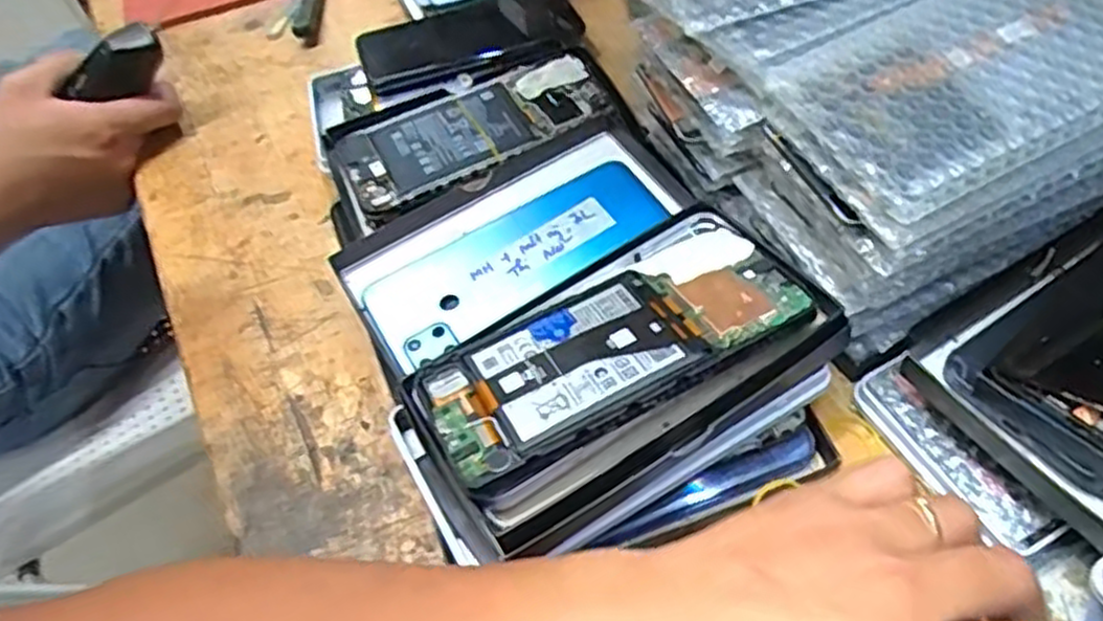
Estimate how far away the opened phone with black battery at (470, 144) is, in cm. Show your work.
Endpoints: (338, 186), (597, 64)
Real size: about 17.4 cm
Apparent size = sqrt((597 - 338)^2 + (186 - 64)^2) = 286 px
Focal length: about 790 px
Depth = focal length * real size / apparent size = 790 * 17.4 / 286 = 48.1 cm
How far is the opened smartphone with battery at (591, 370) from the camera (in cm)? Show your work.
Endpoints: (437, 438), (769, 257)
Real size: about 16.1 cm
Apparent size = sqrt((769 - 437)^2 + (438 - 257)^2) = 378 px
Depth = focal length * real size / apparent size = 790 * 16.1 / 378 = 33.6 cm
